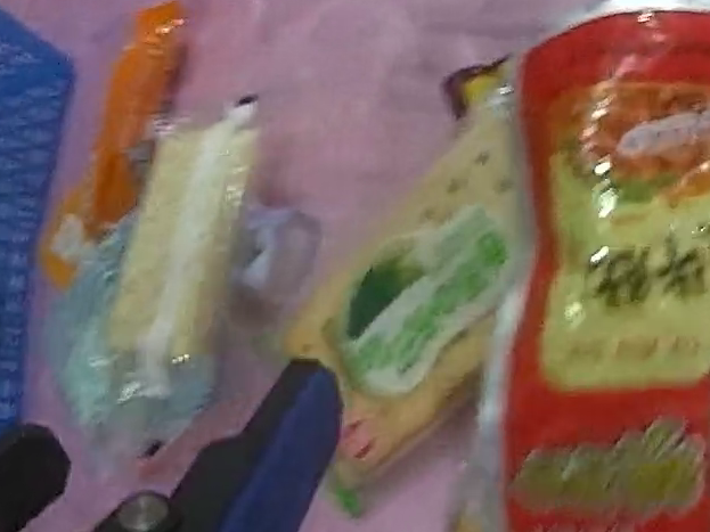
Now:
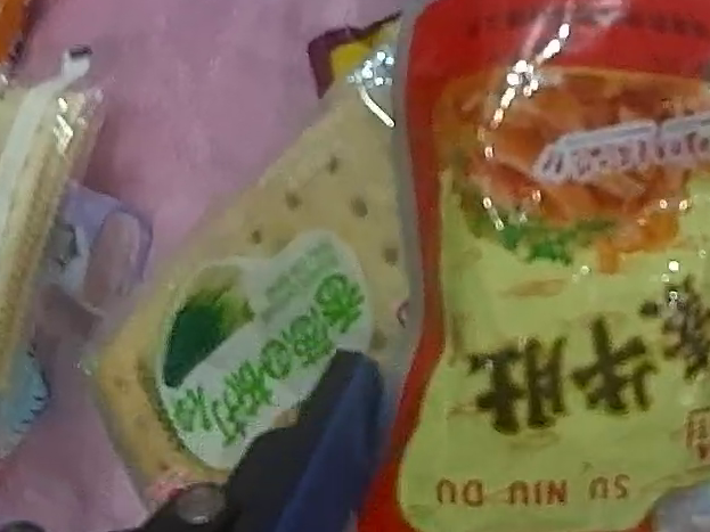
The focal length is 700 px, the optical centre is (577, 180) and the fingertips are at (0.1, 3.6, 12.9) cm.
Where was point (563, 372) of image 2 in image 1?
[648, 270]
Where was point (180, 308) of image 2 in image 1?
[363, 276]
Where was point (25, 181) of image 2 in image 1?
[212, 199]
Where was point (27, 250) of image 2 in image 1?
[214, 252]
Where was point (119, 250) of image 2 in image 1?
[293, 249]
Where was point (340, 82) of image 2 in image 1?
[478, 105]
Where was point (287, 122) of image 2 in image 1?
[433, 139]
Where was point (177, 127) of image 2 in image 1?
[335, 152]
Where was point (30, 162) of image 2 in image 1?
[215, 183]
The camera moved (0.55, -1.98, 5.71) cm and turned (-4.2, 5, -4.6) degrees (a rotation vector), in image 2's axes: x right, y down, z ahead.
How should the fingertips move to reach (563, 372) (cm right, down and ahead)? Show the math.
Same point in image 1: (648, 270)
Lens distortion: small
With the camera's turn undone = (648, 270) rotated by (4.2, -5, 4.6) degrees = (581, 221)
Shift in y = 221 − 372 = -151 px
Pixels from centre = 221 − 180 = 41 px
Depth = (focal length × move down − pixels from centre × move ahead) ÷ shift = (700 × (-1.98) − 41 × 5.71) ÷ (-151) = (-1386 − 234.11) ÷ (-151) = -1620.11 ÷ (-151) = 10.7 cm
Right of the camera = (x − centre x) × depth ÷ focal length = (563 − 577) × 10.7 ÷ 700 = -0.2 cm
Down from the camera = (y − centre y) × depth ÷ focal length = (372 − 180) × 10.7 ÷ 700 = 2.9 cm
From the fingertips = (right, down, depth) − fingertips = (-0.2, 2.9, 10.7) − (0.1, 3.6, 12.9) = (-0.3, -0.7, -2.2) cm
Is that point where the fingertips would close? maybe
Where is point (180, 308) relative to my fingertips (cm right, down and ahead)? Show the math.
Same point in image 1: (363, 276)
Lens distortion: too large to triangulate
Estimated depth ≈ 13.6 cm
Right of the camera ≈ -8.8 cm
Down from the camera ≈ 2.8 cm
From the fingertips = (right, down, depth) − fingertips = (-8.8, 2.8, 13.6) − (0.1, 3.6, 12.9) = (-8.9, -0.8, 0.7) cm
Is that point where the fingertips would close? no
